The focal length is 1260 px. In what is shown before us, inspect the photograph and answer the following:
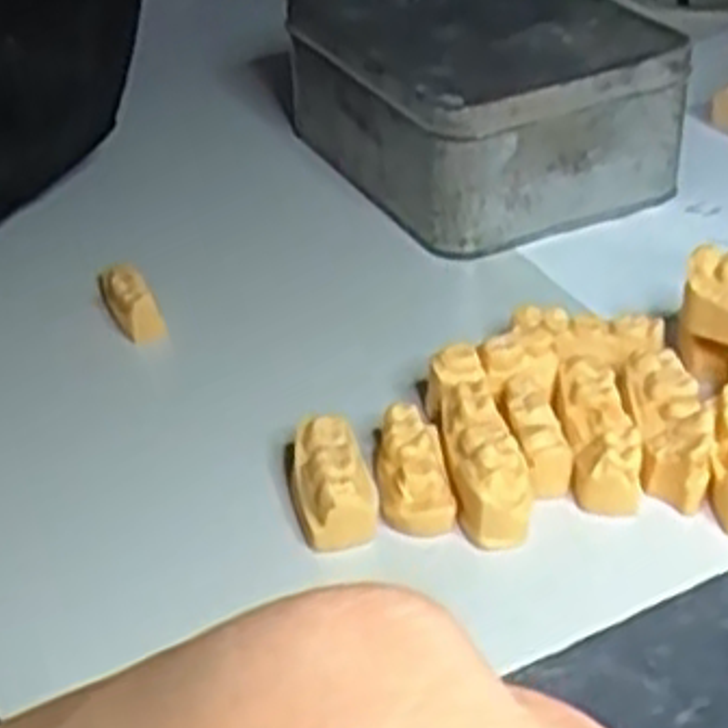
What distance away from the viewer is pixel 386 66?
1.276ft

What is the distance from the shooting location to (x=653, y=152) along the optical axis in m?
0.41

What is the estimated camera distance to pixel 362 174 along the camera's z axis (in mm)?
426

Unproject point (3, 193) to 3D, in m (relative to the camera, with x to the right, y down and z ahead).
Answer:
(-0.117, -0.055, 0.407)

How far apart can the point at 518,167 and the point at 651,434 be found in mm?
112

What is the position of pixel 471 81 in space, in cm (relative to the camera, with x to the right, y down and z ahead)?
(3.2, -8.3, 37.8)

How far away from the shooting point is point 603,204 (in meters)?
0.40

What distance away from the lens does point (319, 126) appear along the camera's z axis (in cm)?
45.4

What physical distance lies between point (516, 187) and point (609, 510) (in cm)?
12.8

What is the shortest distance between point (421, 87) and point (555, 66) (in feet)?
0.14

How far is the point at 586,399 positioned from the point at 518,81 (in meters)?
0.11

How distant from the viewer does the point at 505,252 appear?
15.69 inches

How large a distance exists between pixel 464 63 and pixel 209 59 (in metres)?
0.15

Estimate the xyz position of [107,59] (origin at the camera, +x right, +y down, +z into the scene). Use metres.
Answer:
(-0.085, -0.100, 0.417)

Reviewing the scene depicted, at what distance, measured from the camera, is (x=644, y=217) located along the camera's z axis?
1.349 ft

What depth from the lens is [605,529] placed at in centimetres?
29.6

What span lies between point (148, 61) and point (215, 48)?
0.08m

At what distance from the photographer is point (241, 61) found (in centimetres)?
52.9
